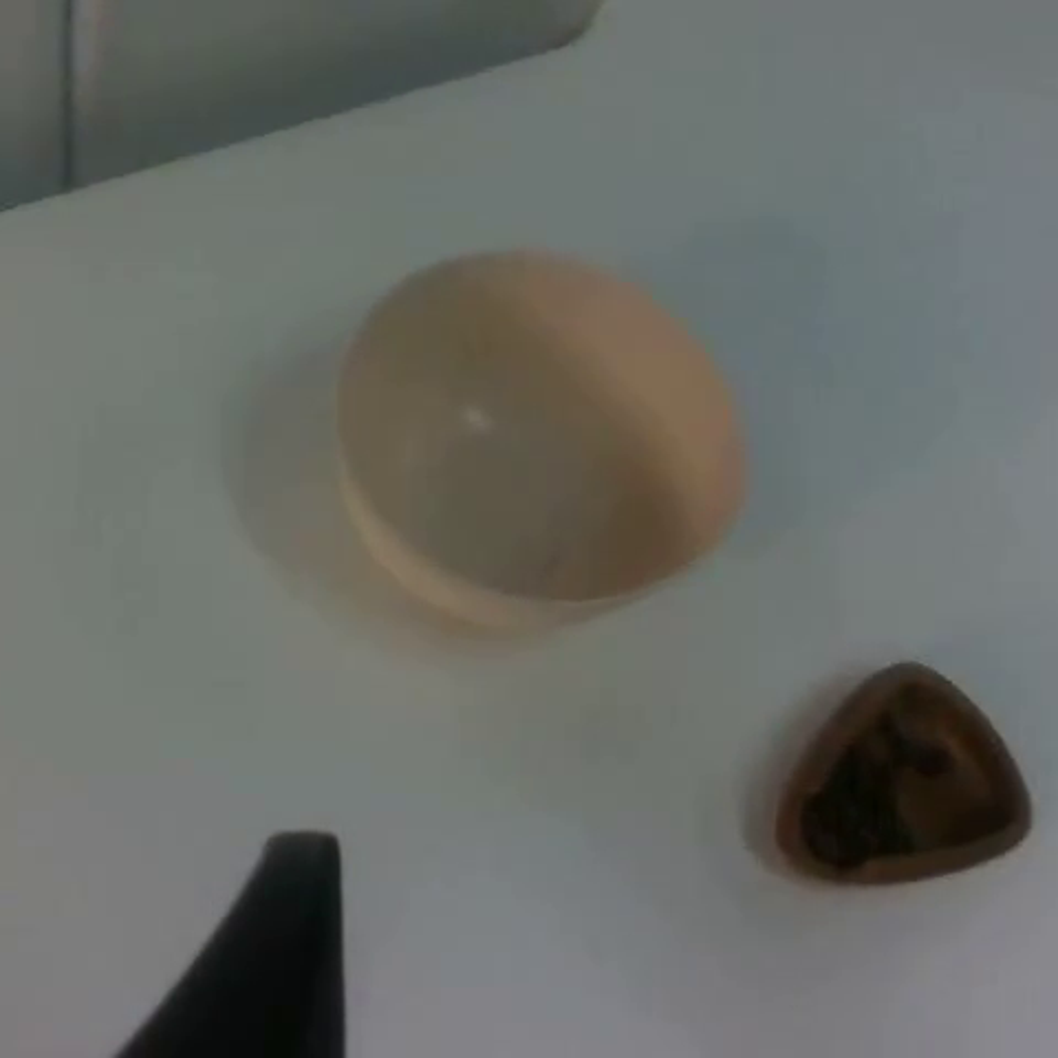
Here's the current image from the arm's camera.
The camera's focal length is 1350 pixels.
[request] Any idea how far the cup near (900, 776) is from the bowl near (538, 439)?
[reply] About 18.4 centimetres.
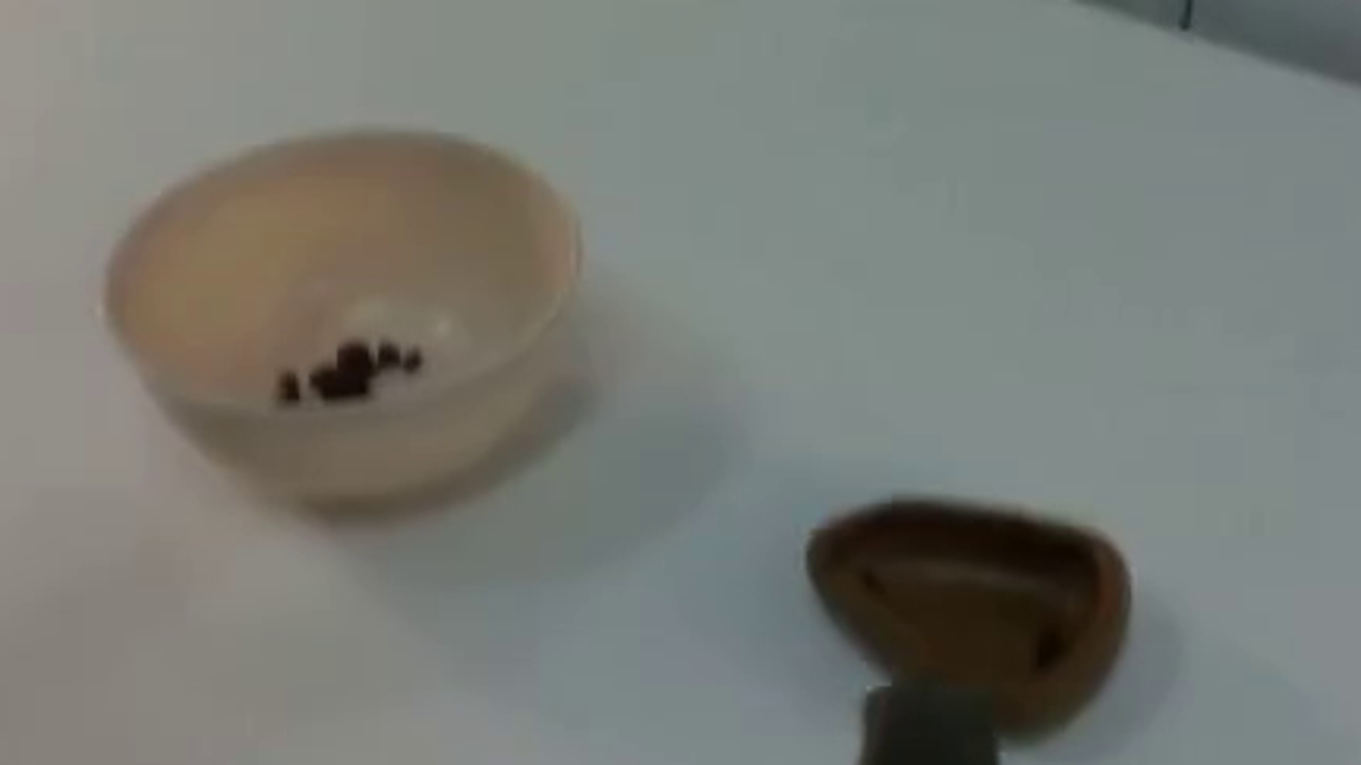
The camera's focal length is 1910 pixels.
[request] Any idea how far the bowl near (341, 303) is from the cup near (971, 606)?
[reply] About 24.9 centimetres.
